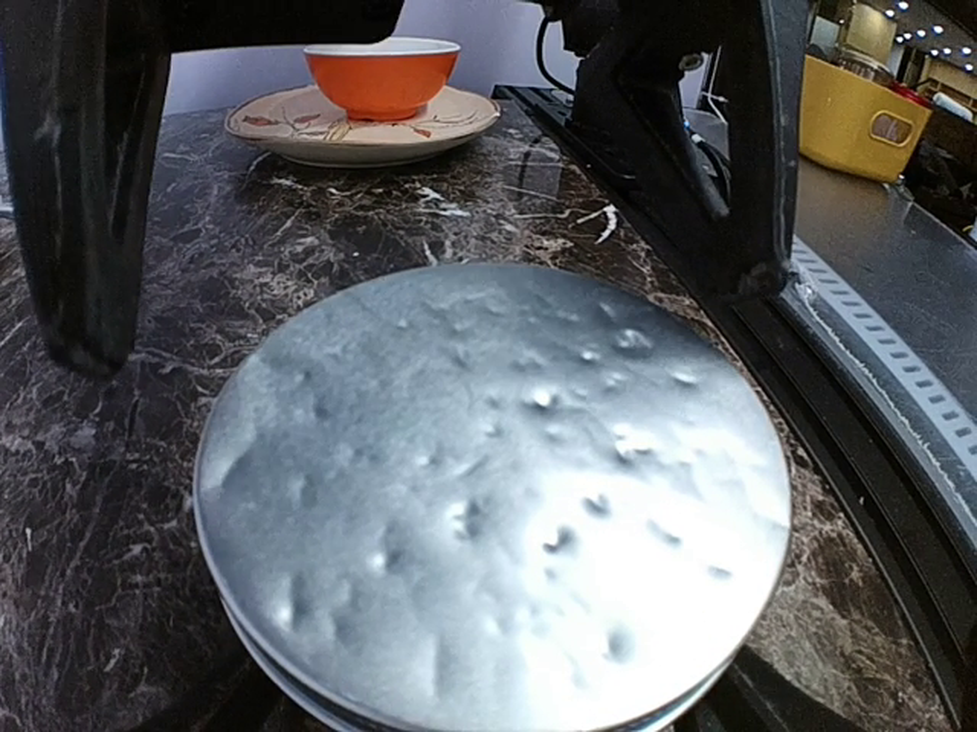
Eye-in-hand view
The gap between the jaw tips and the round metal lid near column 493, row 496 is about 0.05 m.
